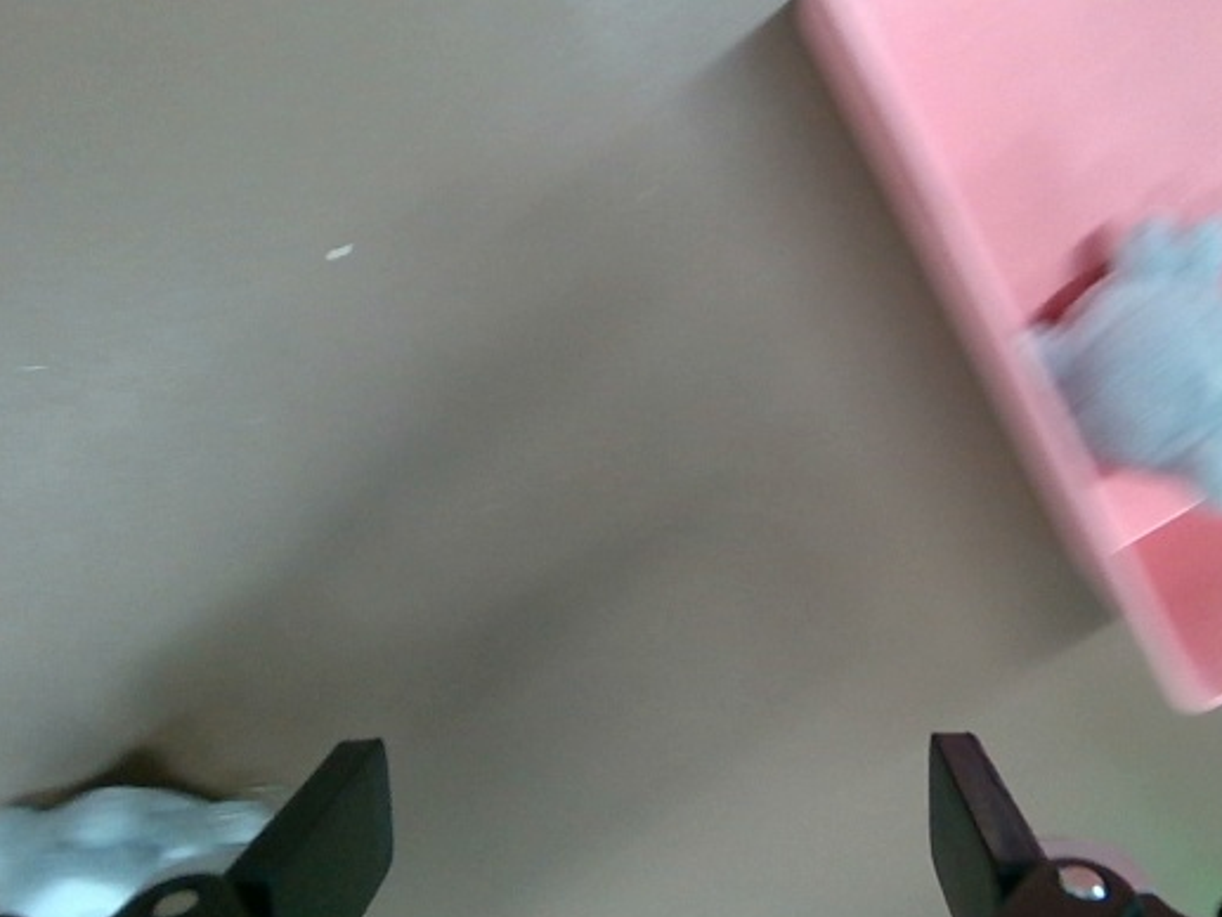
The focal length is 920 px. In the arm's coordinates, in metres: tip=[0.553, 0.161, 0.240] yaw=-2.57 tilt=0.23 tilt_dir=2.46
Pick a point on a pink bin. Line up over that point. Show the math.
Pink bin: at (1187, 57)
Where the gripper would land: (646, 371)
Error right in the image ~ 0.226 m
Error up in the image ~ 0.124 m
Image right, in the arm's axes = (cos(yaw), sin(yaw)) = (cos(-2.57), sin(-2.57)) = (-0.841, -0.541)
Image up, in the arm's axes = (-sin(yaw), cos(yaw)) = (0.541, -0.841)
Move = error right * image right + error up * image up = 0.226 * (-0.841, -0.541) + 0.124 * (0.541, -0.841) = (-0.123, -0.227) m
Goal = tip + move = (0.553, 0.161) + (-0.123, -0.227) = (0.430, -0.066) m
Distance to move = sqrt((-0.123)**2 + (-0.227)**2) = 0.258 m
Lined up already (within 0.02 m)? 0.258 >= 0.02, so no
